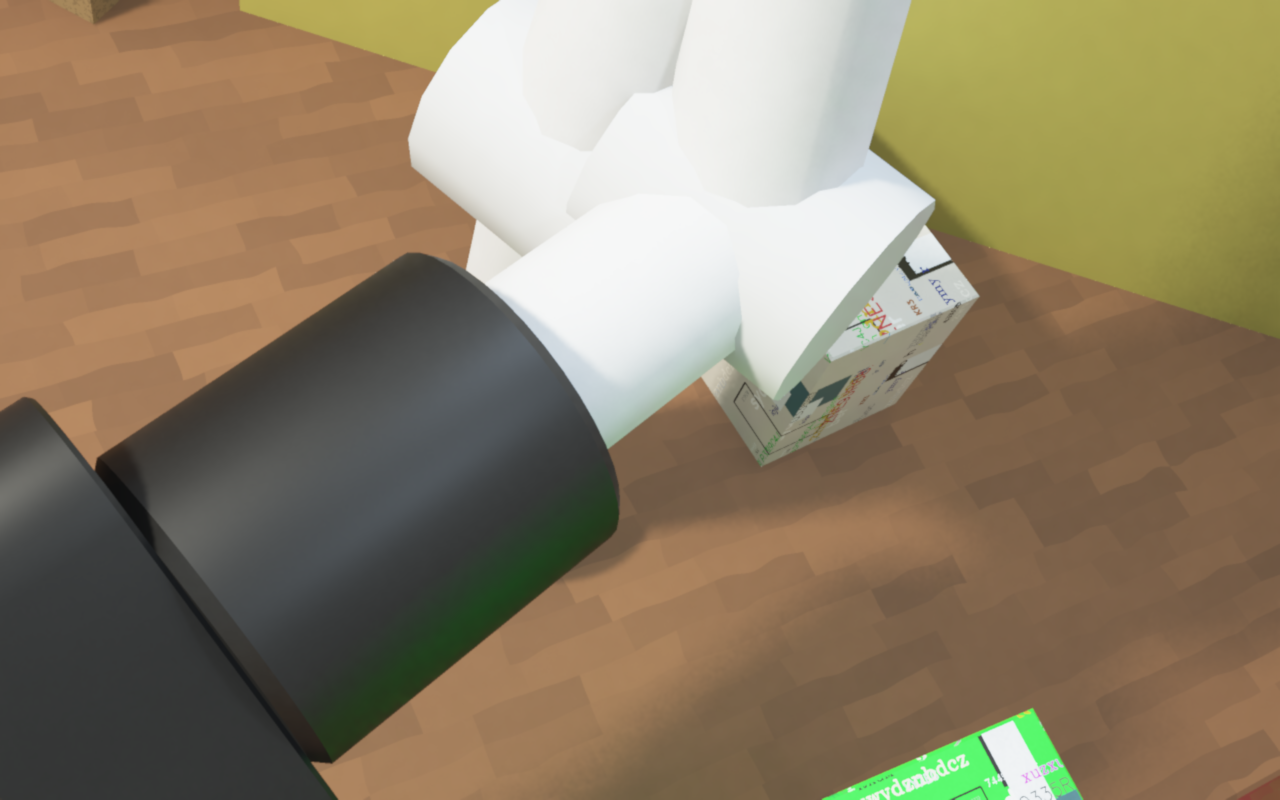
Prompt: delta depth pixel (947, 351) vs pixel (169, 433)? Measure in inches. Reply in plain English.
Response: Pixel (947, 351) is 12.9 inches farther back.

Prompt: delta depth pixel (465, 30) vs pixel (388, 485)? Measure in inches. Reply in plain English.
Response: Pixel (465, 30) is 12.6 inches farther back.

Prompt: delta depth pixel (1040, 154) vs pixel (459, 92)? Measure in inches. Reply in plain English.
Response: Pixel (1040, 154) is 9.6 inches farther back.

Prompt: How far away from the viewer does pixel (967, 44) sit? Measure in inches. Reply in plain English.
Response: It's 20.4 inches away.

